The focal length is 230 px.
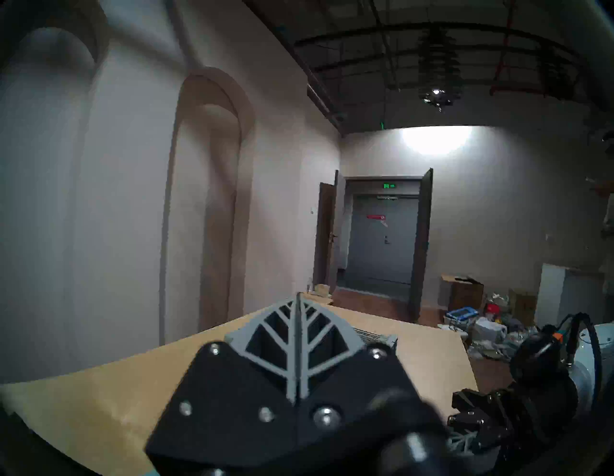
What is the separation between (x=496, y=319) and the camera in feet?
7.869

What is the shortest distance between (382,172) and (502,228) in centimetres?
215.8

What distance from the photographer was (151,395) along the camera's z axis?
0.301 m

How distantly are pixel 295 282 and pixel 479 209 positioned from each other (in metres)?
3.092

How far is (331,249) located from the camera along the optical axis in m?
3.869

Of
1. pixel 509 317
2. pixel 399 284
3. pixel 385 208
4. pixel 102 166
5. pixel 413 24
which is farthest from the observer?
pixel 385 208

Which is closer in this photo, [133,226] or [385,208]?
[133,226]

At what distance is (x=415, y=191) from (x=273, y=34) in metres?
4.370

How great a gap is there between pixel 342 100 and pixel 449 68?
3.040m

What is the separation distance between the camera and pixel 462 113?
3546 mm

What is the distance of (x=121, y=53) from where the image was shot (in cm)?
98.1

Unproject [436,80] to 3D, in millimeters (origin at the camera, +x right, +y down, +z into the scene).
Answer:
(1205, -1388, 1822)

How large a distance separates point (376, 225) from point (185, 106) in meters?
4.966

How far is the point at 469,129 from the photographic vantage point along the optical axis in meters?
3.451

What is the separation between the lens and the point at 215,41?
153.8 centimetres

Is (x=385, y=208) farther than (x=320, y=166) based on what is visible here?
Yes

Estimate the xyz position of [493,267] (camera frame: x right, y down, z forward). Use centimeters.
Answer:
(297.3, 47.2, 324.4)

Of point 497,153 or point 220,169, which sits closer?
point 220,169

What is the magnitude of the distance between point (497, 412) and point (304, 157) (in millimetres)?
3444

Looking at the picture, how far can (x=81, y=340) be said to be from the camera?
0.966 metres

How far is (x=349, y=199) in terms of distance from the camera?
5989mm

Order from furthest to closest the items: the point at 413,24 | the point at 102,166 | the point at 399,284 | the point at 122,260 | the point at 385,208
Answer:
the point at 385,208
the point at 399,284
the point at 413,24
the point at 122,260
the point at 102,166

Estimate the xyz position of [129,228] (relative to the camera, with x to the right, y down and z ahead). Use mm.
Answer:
(-949, -48, 1193)
